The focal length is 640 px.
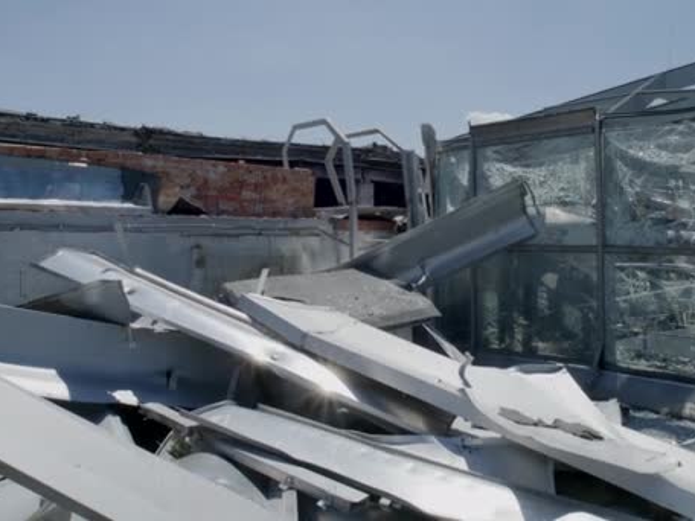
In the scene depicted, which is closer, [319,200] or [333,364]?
[333,364]

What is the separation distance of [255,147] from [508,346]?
6813 mm

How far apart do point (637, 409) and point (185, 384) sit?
10.1 feet

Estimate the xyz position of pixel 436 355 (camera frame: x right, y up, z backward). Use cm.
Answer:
(46, -50, -335)

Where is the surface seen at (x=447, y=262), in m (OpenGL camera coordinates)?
(0.78, -0.02, -5.06)

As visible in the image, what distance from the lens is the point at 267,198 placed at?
5.80 m

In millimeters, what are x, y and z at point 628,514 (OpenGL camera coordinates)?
(1006, -908, -2310)

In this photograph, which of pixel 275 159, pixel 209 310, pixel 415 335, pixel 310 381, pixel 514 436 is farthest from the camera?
pixel 275 159

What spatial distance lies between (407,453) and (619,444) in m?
0.80

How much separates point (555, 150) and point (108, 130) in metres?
6.48

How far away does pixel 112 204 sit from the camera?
481 cm

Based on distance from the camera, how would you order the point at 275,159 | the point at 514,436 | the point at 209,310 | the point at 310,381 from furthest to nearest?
the point at 275,159 → the point at 209,310 → the point at 310,381 → the point at 514,436

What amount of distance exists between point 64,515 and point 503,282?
13.8 ft

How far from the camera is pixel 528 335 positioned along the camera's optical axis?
5248mm

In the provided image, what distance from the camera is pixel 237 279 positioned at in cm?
531

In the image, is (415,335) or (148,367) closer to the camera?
(148,367)

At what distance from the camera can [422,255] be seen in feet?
16.5

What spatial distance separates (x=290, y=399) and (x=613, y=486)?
4.95 ft

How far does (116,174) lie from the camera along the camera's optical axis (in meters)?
4.95

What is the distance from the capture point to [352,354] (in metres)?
3.03

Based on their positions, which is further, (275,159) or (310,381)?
(275,159)

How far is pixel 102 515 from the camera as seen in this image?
4.46ft

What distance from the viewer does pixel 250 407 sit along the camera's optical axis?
327cm
